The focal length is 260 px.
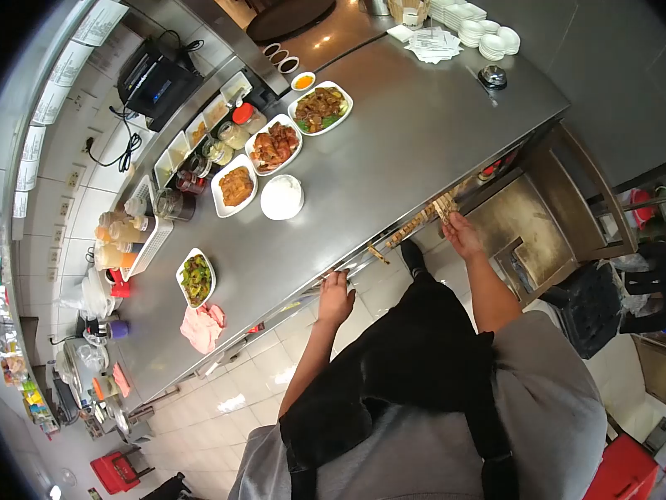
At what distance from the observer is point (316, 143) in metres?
0.621

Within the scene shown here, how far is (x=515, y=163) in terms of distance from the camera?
2.663 ft

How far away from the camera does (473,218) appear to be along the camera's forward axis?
81.1cm

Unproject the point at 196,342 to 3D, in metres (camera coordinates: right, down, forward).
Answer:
(-0.439, 0.283, 0.688)

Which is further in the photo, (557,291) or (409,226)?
(557,291)

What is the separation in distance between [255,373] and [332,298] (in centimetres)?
130.8

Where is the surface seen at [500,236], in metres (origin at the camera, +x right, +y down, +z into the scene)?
(0.605, -0.058, 0.787)

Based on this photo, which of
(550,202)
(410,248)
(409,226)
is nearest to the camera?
(409,226)

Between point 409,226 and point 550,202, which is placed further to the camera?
point 550,202

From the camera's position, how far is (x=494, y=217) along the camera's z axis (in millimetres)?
799

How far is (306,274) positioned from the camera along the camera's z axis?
601mm

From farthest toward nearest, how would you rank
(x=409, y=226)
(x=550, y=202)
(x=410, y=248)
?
(x=410, y=248) > (x=550, y=202) > (x=409, y=226)

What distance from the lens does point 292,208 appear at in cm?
56.4

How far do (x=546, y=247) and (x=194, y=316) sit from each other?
4.042ft

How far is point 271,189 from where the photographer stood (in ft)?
1.865

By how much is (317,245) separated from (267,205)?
150mm

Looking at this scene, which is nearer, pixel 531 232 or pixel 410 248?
pixel 531 232

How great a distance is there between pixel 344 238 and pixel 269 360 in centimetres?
124.1

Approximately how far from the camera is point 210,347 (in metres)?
0.670

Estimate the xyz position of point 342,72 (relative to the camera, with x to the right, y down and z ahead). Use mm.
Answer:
(23, -760, 903)

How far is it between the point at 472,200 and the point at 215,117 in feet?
3.020

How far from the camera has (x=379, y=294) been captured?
1.323 m

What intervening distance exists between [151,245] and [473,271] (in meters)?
0.965
